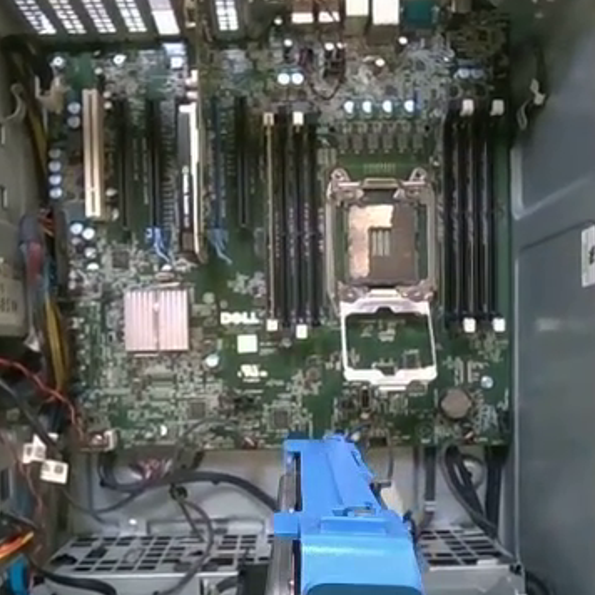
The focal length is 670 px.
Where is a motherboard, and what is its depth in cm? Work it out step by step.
Position in the image: (291, 281)
Endpoints: (277, 21), (281, 444)
Span in the image = √((281 - 277)² + (444 - 21)²) = 423 px
Actual span ≈ 29.3 cm
Distance = focal length × actual span / span in the image = 670 × 29.3 / 423 = 46.4 cm
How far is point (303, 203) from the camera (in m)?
0.461
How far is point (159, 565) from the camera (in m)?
0.415
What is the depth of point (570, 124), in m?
0.373
